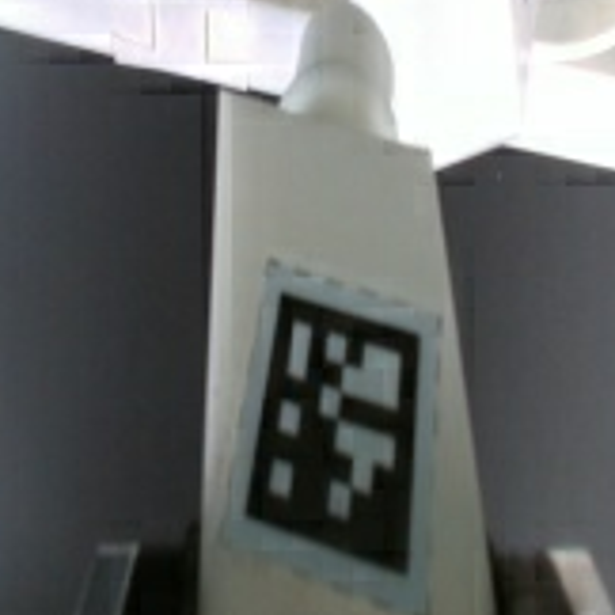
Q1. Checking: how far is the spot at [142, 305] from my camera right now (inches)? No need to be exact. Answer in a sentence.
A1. The spot at [142, 305] lies at roughly 12 inches from the camera.

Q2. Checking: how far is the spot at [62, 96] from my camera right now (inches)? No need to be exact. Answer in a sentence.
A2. The spot at [62, 96] lies at roughly 11 inches from the camera.

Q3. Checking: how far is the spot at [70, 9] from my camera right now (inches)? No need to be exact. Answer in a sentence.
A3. The spot at [70, 9] lies at roughly 9 inches from the camera.

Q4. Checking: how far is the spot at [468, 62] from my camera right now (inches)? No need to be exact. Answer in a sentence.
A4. The spot at [468, 62] lies at roughly 6 inches from the camera.

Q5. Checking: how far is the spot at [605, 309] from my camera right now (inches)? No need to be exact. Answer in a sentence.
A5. The spot at [605, 309] lies at roughly 11 inches from the camera.

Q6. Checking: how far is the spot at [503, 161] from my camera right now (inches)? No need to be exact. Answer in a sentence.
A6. The spot at [503, 161] lies at roughly 10 inches from the camera.

